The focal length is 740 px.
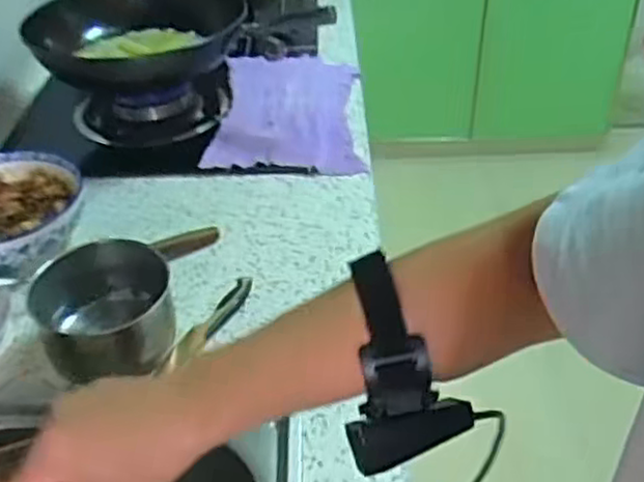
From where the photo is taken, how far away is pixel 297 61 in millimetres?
1226

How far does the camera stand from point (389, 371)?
40.2cm

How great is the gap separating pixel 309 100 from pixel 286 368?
31.44 inches

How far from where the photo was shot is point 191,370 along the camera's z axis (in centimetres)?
40.9

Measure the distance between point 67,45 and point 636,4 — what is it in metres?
1.79

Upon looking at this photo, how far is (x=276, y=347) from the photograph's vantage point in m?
0.41

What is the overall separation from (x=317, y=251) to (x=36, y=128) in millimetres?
556

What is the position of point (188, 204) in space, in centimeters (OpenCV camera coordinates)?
(-17.2, -4.7, 93.7)

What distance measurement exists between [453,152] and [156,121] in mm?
1318

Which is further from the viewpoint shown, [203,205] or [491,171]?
[491,171]

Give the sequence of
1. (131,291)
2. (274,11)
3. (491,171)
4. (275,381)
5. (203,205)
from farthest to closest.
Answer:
(491,171), (274,11), (203,205), (131,291), (275,381)

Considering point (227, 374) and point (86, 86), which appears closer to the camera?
point (227, 374)

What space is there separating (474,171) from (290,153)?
131.4cm

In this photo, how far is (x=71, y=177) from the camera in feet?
2.99

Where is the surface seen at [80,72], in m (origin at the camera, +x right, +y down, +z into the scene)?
(-0.318, -0.222, 0.950)

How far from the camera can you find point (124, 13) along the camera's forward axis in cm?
111.0

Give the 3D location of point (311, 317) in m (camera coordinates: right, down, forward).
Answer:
(-0.006, 0.043, 0.417)

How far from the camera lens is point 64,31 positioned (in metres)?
1.04

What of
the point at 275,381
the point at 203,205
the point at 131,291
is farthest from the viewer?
the point at 203,205

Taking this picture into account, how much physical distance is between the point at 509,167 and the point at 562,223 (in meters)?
1.94

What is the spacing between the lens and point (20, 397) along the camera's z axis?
2.315 ft

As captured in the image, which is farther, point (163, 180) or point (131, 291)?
point (163, 180)

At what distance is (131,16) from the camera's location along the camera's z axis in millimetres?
1114
